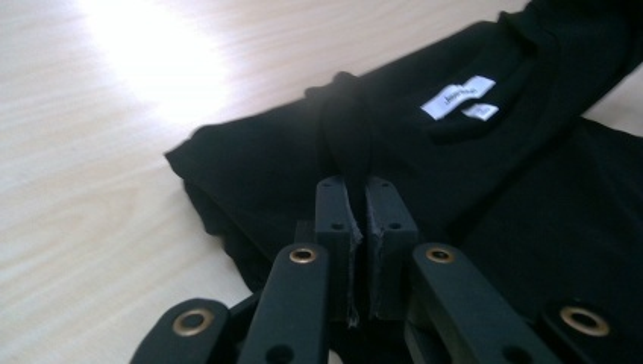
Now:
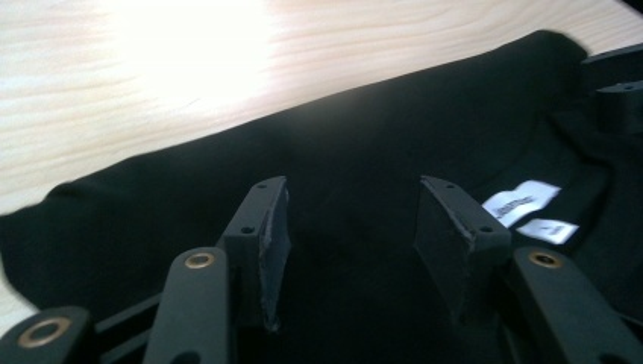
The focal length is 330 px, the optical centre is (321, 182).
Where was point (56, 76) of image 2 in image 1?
[78, 88]
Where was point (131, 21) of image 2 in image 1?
[119, 53]
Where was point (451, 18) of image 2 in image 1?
[348, 17]
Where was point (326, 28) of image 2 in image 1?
[252, 37]
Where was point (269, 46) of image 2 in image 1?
[211, 53]
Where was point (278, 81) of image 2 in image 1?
[218, 71]
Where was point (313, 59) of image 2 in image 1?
[242, 56]
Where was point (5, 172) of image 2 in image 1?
[57, 136]
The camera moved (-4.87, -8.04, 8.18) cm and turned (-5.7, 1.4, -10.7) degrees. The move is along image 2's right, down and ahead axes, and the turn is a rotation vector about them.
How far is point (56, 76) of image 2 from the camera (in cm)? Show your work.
Match in image 1: (78, 88)
Lens distortion: small
Corrected for the turn = (78, 88) rotated by (5.7, -1.4, 10.7) degrees = (81, 2)
Shift in y = 2 - 76 = -74 px
Pixels from centre = 2 - 182 = -180 px
Depth = (focal length * move down - pixels from centre * move ahead) / shift = (330 * (-8.04) - (-180) * 8.18) / (-74) = (-2653.2 - (-1472.4)) / (-74) = -1180.8 / (-74) = 16.0 cm
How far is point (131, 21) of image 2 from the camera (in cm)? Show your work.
Match in image 1: (119, 53)
Lens distortion: small
Corrected for the turn = (119, 53) rotated by (5.7, -1.4, 10.7) degrees = (130, -28)
Shift in y = -28 - 21 = -49 px
Pixels from centre = -28 - 182 = -210 px
Depth = (focal length * move down - pixels from centre * move ahead) / shift = (330 * (-8.04) - (-210) * 8.18) / (-49) = (-2653.2 - (-1717.8)) / (-49) = -935.4 / (-49) = 19.1 cm
